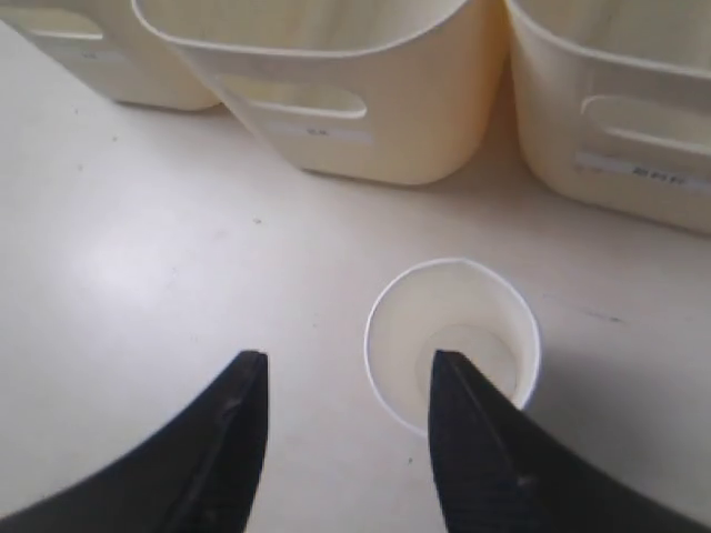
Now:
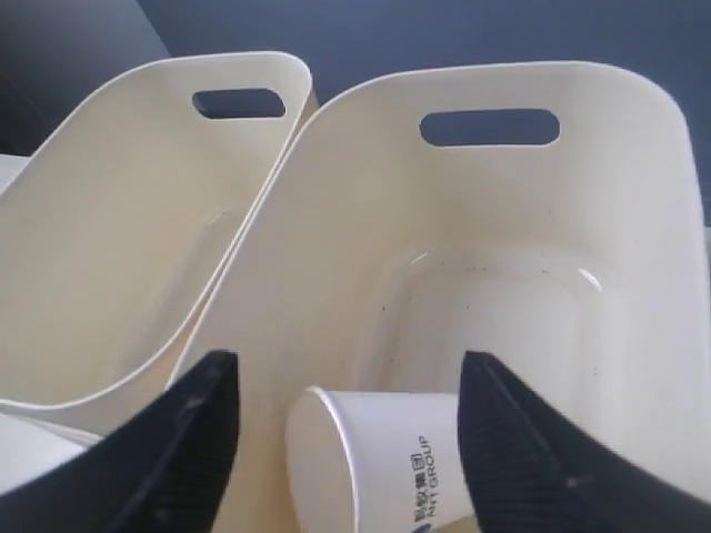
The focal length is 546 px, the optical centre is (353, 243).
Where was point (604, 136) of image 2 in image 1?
out of view
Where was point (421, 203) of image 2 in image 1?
out of view
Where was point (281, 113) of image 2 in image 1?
out of view
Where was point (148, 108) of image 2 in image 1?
out of view
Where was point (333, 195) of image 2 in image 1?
out of view
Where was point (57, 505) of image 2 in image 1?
on the gripper
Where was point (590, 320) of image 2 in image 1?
out of view
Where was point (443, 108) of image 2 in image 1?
out of view
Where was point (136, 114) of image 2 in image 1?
out of view
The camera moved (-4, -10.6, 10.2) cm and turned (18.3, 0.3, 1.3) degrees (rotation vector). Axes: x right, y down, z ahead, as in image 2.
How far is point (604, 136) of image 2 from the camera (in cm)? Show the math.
Match in image 1: out of view, so can't triangulate
Estimated depth ~ 27.0 cm
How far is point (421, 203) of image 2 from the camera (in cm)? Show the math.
Match in image 1: out of view, so can't triangulate
Estimated depth ~ 36.2 cm
